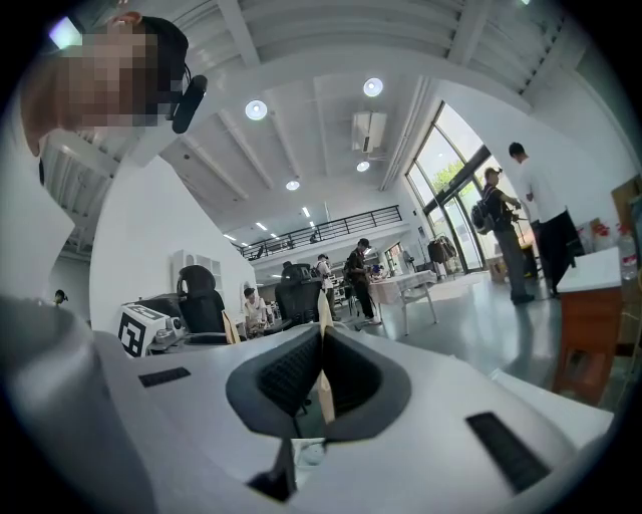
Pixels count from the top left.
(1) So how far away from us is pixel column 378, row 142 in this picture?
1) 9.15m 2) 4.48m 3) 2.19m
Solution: 2) 4.48m
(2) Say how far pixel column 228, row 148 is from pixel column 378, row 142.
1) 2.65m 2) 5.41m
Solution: 2) 5.41m
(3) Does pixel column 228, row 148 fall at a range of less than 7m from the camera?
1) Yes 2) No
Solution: 1) Yes
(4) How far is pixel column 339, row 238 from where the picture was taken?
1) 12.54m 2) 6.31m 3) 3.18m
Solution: 2) 6.31m
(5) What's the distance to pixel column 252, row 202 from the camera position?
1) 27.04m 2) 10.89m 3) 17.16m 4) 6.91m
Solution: 4) 6.91m
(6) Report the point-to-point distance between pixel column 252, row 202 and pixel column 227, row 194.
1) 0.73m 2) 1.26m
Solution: 2) 1.26m
